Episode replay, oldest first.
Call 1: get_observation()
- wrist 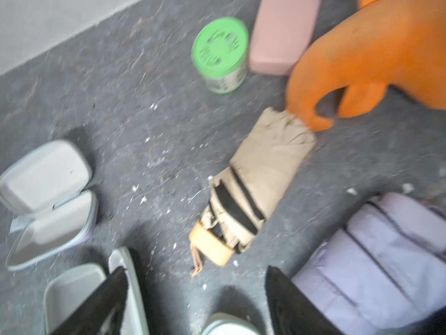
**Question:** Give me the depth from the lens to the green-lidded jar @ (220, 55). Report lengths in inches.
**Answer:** 8.8

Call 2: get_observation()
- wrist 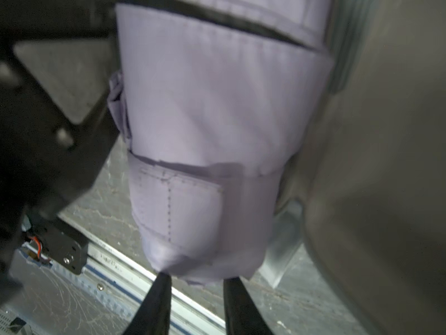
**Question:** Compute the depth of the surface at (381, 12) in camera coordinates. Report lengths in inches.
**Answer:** 3.1

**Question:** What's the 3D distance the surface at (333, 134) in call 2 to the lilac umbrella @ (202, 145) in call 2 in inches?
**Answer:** 2.9

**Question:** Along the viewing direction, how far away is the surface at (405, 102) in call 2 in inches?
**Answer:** 3.5

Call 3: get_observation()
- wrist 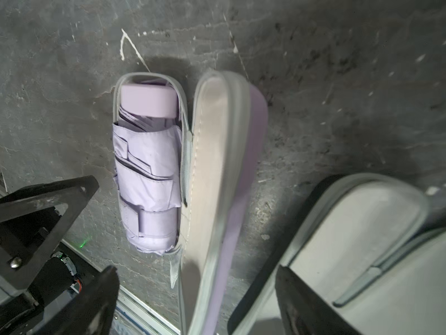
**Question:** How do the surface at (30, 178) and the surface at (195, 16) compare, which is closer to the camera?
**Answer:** surface at (195, 16)

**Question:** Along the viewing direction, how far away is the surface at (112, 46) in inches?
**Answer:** 7.1

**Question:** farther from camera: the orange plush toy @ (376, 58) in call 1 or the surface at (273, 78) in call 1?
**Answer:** surface at (273, 78) in call 1

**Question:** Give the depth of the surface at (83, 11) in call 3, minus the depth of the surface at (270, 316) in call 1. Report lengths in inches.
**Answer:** 3.4

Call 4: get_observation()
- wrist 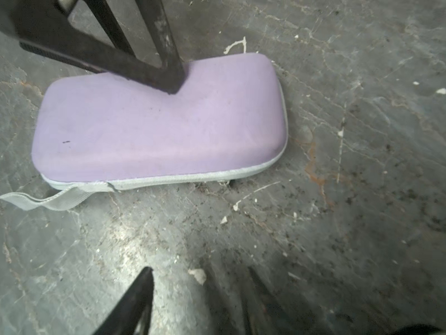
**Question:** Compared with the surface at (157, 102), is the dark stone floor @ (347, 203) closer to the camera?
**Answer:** nope

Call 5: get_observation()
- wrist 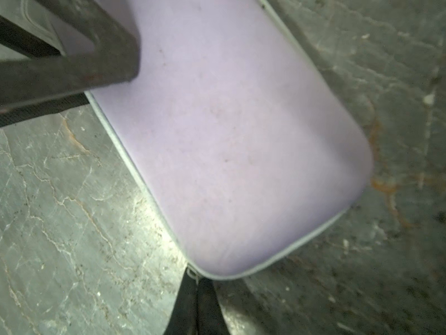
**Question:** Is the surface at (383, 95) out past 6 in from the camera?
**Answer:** nope

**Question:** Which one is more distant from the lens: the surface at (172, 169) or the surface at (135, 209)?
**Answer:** surface at (135, 209)

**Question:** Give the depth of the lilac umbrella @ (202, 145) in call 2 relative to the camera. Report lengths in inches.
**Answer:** 2.3

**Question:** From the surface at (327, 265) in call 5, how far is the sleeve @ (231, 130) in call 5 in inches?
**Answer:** 3.0

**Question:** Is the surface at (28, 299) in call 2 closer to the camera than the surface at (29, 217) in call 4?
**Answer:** nope

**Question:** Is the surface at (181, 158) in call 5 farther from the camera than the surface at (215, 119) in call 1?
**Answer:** nope

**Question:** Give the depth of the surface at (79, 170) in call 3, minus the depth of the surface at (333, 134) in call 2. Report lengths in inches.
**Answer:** 6.0

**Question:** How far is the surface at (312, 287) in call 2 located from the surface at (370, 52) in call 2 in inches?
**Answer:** 5.5

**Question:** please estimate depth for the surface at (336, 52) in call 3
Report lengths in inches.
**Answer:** 5.3

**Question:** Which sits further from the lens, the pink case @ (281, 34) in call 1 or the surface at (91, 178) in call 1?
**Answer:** surface at (91, 178) in call 1

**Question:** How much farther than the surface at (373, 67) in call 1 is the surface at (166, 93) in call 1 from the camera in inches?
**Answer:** 4.0

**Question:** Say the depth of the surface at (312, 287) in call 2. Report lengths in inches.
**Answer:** 5.7

